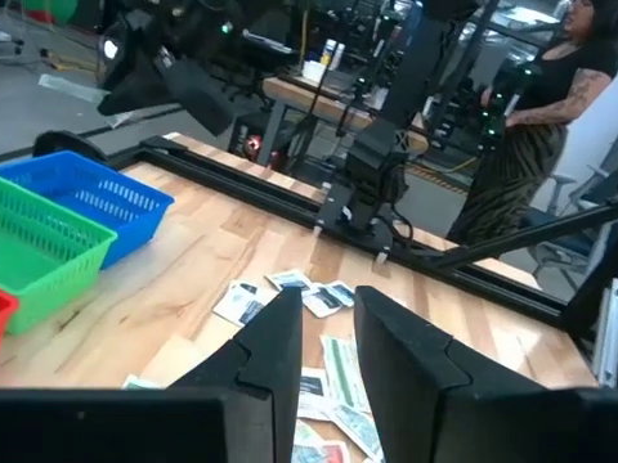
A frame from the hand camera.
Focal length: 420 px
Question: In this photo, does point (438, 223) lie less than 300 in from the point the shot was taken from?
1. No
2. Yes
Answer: 2. Yes

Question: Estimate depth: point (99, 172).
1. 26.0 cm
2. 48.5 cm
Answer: 2. 48.5 cm

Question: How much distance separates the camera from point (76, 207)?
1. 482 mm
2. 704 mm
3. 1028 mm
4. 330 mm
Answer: 1. 482 mm

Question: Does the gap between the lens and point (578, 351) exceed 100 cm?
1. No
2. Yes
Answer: 1. No

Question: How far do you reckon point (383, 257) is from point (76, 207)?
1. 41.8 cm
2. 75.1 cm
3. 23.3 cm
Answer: 1. 41.8 cm

